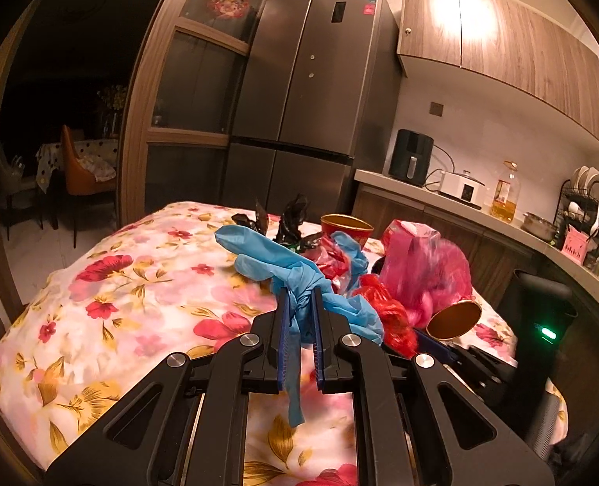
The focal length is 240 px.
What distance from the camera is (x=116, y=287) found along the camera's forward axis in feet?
0.668

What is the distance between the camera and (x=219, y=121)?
1208 millimetres

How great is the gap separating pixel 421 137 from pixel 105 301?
56.40 inches

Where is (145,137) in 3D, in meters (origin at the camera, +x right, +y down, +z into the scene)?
(-0.697, -0.469, 0.829)

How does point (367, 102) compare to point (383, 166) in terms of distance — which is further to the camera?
point (383, 166)

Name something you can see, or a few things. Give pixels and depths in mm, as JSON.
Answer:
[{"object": "white cloth", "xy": [127, 299], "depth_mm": 195}, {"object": "light blue glove", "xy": [280, 261], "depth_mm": 131}]

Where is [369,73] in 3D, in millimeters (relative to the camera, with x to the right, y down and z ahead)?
(293, -705, 781)

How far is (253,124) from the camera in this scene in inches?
43.43

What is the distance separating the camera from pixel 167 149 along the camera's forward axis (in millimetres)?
974

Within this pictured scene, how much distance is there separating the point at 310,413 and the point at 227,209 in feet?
1.646

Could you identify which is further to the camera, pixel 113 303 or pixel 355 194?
pixel 355 194

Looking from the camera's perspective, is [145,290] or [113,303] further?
[145,290]

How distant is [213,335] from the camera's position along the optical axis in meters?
0.194

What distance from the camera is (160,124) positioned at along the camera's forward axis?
0.892m

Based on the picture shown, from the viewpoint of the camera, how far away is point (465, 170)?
1057mm

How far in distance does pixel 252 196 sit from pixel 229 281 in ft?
3.190

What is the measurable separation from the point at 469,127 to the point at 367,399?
1662mm

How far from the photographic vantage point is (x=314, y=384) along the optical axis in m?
0.172
